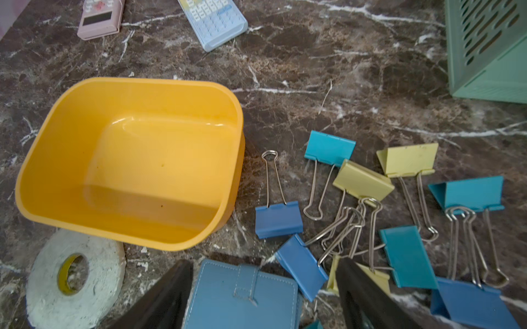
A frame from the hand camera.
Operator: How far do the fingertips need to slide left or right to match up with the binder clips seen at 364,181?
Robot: right by 107 millimetres
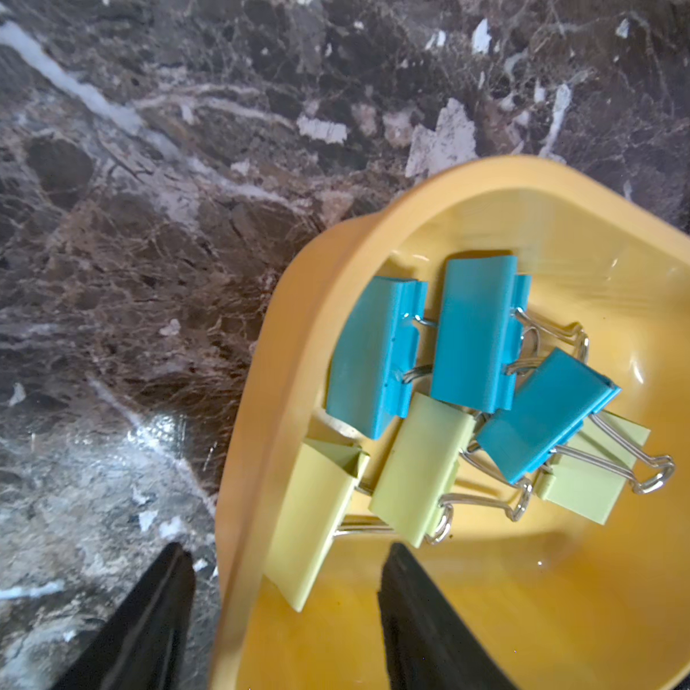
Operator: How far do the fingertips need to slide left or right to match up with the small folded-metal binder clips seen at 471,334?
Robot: right by 64 millimetres
